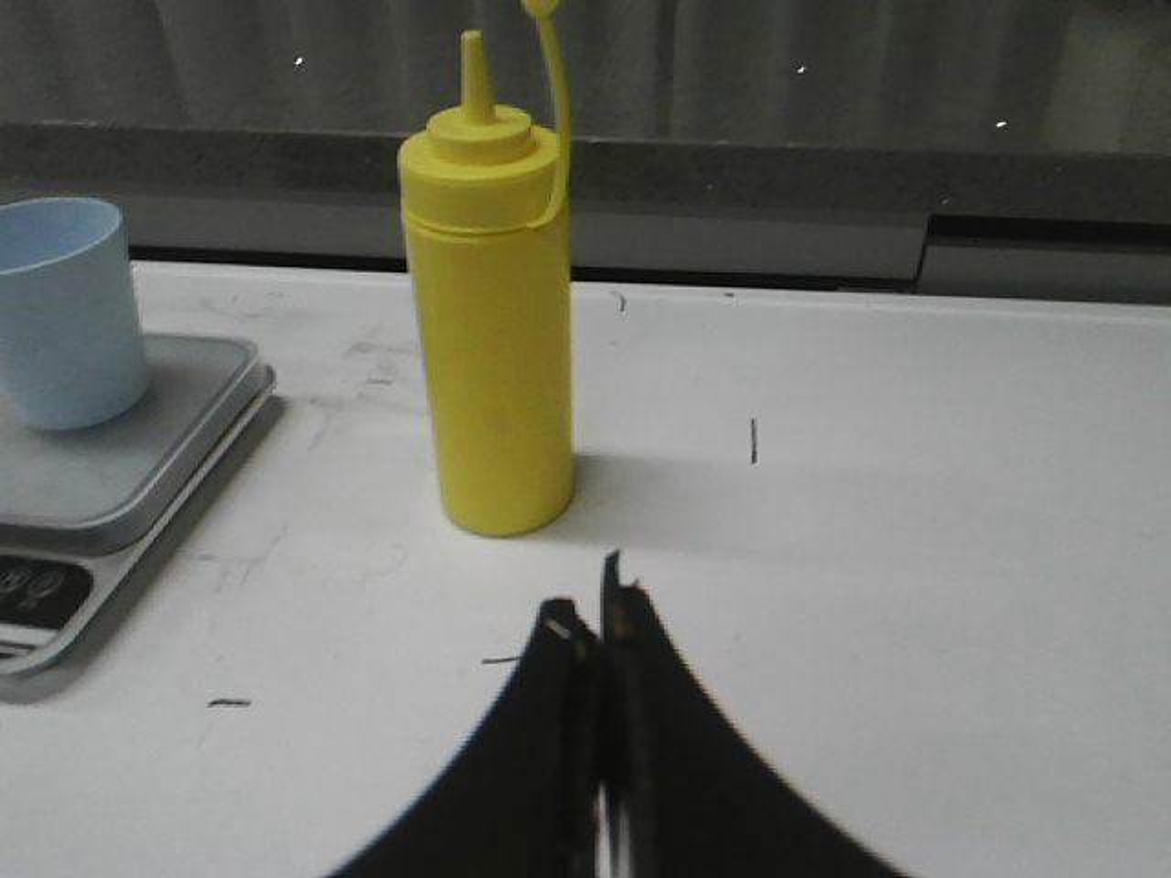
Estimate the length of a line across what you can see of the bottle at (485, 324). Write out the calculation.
Actual size ≈ 19.7 cm
Edge pixels: (484, 50), (487, 535)
Size in the image = √((487 − 484)² + (535 − 50)²) = 485 px
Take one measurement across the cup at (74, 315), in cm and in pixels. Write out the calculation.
Actual size ≈ 10.3 cm
Edge pixels: (74, 198), (74, 427)
Size in the image = 427 − 198 = 229 px
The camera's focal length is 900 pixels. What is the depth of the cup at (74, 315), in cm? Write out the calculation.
Depth = focal length × actual size / size in the image = 900 × 10.3 / 229 = 40.5 cm
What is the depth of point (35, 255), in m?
0.410
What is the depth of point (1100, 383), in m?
0.491
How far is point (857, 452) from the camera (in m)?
0.447
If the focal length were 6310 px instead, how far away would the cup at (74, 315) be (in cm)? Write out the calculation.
Depth = focal length × actual size / size in the image = 6310 × 10.3 / 229 = 283.8 cm
